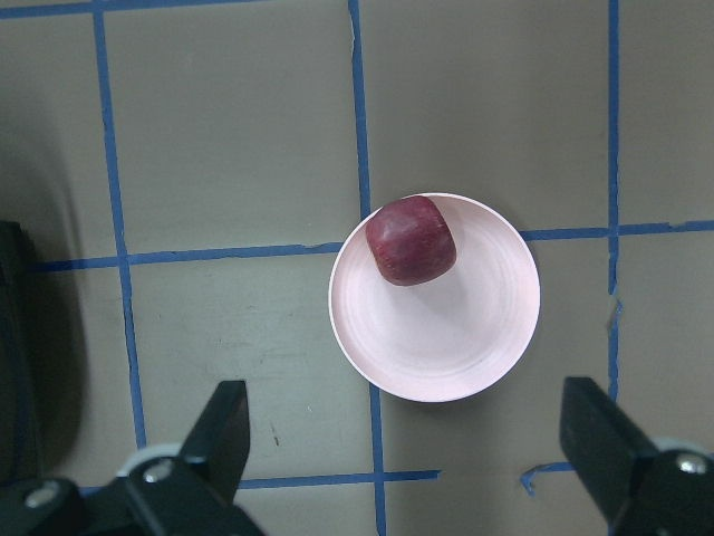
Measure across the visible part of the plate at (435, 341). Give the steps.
Physical size ≈ 19.7 cm
Edges: (335, 335), (533, 263)
Size in pixels = √((533 − 335)² + (335 − 263)²) = 211 px
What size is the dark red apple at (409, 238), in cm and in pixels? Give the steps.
Physical size ≈ 7.4 cm
Edges: (394, 201), (427, 280)
Size in pixels = √((427 − 394)² + (280 − 201)²) = 86 px
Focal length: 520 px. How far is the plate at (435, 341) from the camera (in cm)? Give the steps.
Depth = focal length × physical size ÷ size in pixels = 520 × 19.7 ÷ 211 = 48.5 cm
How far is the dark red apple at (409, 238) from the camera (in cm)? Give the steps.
Depth = focal length × physical size ÷ size in pixels = 520 × 7.4 ÷ 86 = 44.7 cm
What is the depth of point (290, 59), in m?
0.489
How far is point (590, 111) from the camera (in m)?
0.496
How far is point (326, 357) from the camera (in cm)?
52.2
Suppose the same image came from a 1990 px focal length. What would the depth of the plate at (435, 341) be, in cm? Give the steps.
Depth = focal length × physical size ÷ size in pixels = 1990 × 19.7 ÷ 211 = 185.8 cm
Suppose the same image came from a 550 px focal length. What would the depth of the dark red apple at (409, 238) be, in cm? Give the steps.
Depth = focal length × physical size ÷ size in pixels = 550 × 7.4 ÷ 86 = 47.3 cm
